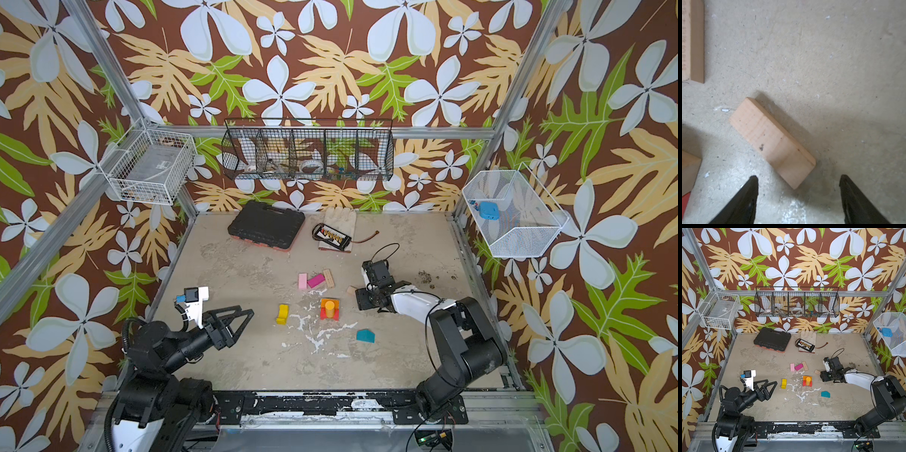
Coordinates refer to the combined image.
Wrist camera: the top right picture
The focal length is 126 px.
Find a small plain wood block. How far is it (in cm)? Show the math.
Location: (771, 139)
Edges: (737, 107), (807, 176)
Apparent size = √((807 - 737)² + (176 - 107)²) = 98 px
Actual size ≈ 7.5 cm
Distance from the camera = focal length × actual size / apparent size = 126 × 7.5 / 98 = 9.6 cm
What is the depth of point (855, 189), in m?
0.080
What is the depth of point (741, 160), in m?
0.116
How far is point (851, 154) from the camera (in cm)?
10.7
